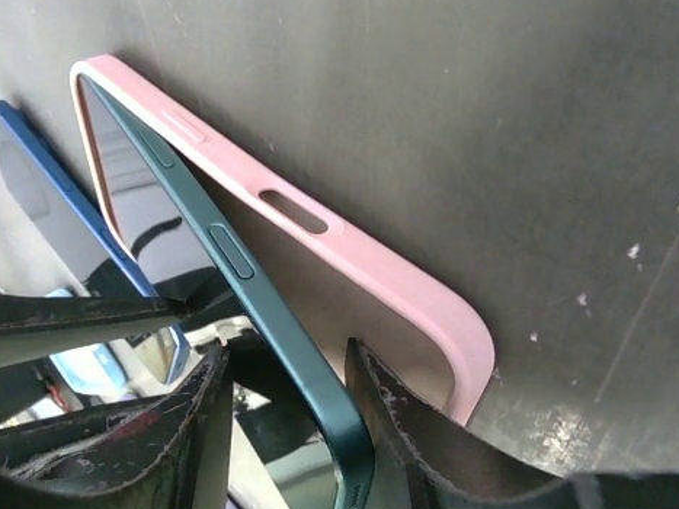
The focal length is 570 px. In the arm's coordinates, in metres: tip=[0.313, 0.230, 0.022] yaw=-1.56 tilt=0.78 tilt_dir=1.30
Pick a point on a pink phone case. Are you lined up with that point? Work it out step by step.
Pink phone case: pixel (356, 265)
Where the gripper would land if lowered straight down: (334, 326)
Error right in the image ≈ 0.017 m
Error up in the image ≈ 0.039 m
Image right, in the arm's axes = (cos(yaw), sin(yaw)) = (cos(-1.56), sin(-1.56)) = (0.011, -1.000)
Image up, in the arm's axes = (-sin(yaw), cos(yaw)) = (1.000, 0.011)
Move = error right · image right + error up · image up = 0.017 · (0.011, -1.000) + 0.039 · (1.000, 0.011) = (0.039, -0.017) m
Target = tip + move = (0.313, 0.230) + (0.039, -0.017) = (0.352, 0.213) m
Distance to move = √(0.039² + (-0.017)²) = 0.043 m
Lined up (within 0.02 m)? 0.043 ≥ 0.02, so no
